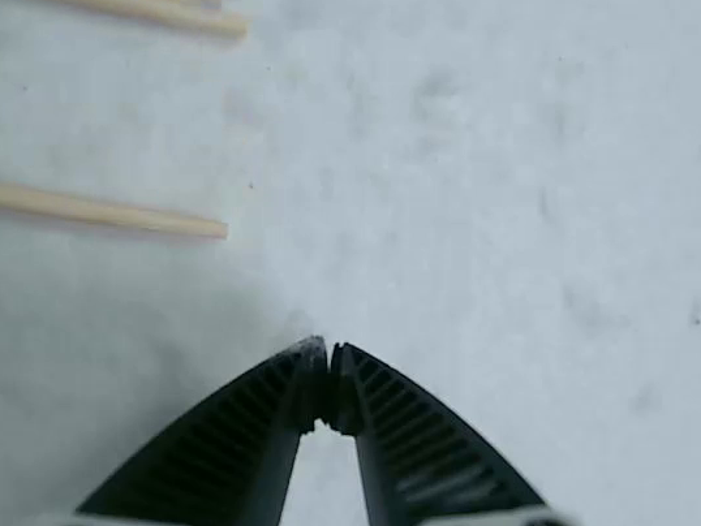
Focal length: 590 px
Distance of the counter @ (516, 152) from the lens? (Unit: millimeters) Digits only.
174
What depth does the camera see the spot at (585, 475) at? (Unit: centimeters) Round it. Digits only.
17
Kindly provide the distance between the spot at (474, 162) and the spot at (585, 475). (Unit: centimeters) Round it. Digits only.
10
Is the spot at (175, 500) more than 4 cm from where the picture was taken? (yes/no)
yes
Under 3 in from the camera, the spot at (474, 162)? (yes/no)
no
